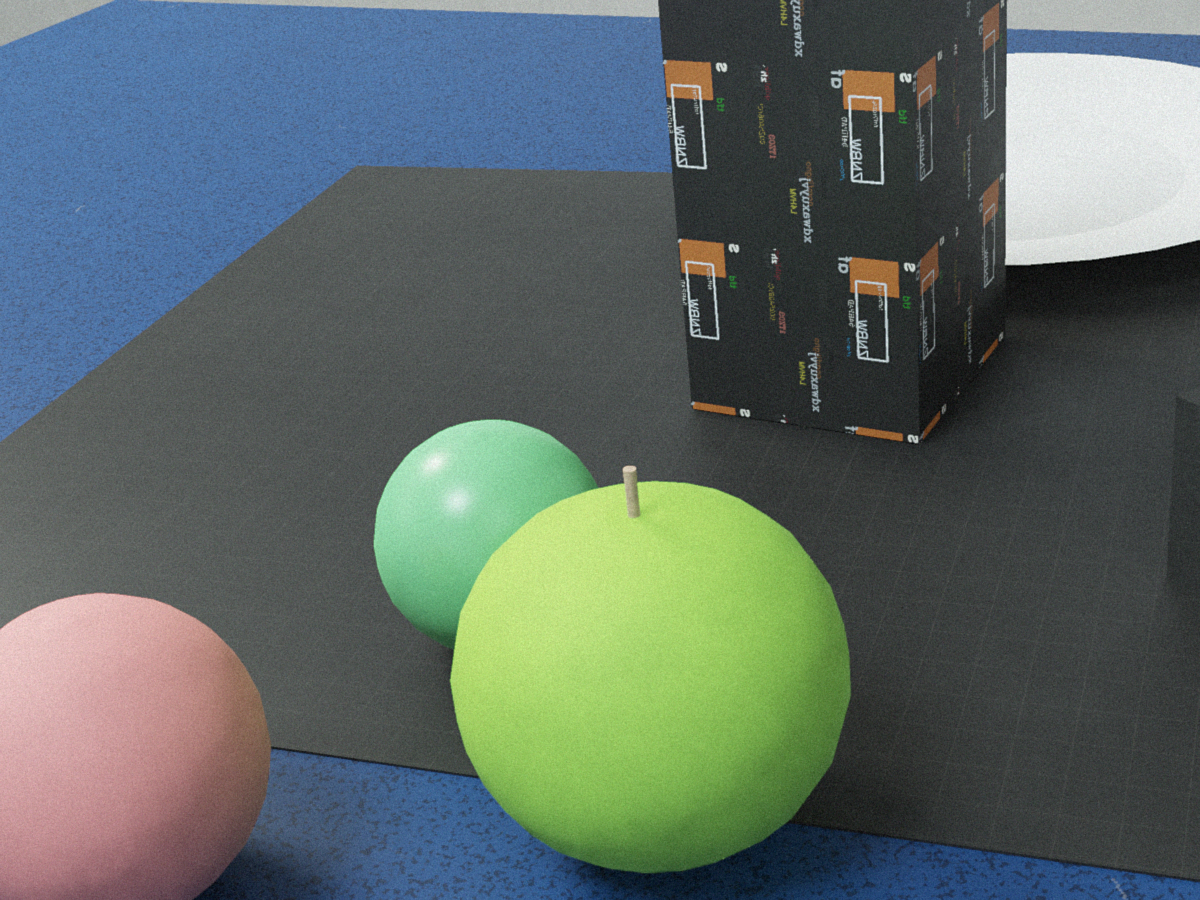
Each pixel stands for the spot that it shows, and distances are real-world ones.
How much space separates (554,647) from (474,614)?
2.5 centimetres

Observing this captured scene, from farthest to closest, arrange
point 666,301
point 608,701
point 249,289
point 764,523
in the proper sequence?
point 249,289 → point 666,301 → point 764,523 → point 608,701

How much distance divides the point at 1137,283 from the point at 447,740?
309mm

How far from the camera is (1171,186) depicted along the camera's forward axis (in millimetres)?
668

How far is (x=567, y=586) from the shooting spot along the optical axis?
0.340 meters

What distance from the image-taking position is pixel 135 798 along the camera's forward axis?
339 mm

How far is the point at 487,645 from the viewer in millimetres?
347

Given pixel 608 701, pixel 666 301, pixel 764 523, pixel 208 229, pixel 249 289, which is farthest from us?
pixel 208 229

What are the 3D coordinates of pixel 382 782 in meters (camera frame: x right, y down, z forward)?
(-0.049, 0.074, 0.408)

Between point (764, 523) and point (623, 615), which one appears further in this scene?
point (764, 523)

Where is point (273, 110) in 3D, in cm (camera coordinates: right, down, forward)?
(-15.9, -16.5, 88.7)

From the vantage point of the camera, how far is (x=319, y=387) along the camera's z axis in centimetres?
59.6

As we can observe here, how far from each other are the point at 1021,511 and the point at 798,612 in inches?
6.22

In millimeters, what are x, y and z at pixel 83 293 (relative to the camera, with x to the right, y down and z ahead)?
(-197, -60, 694)

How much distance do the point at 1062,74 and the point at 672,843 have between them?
20.49 inches

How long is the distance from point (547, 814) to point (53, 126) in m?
0.654

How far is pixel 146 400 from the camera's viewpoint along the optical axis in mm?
600

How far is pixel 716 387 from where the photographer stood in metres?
0.546

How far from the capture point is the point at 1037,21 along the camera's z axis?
122.61 inches

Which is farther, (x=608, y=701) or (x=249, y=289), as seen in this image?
(x=249, y=289)

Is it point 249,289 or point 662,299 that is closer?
point 662,299

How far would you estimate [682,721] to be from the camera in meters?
0.330

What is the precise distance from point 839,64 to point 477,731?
8.65 inches
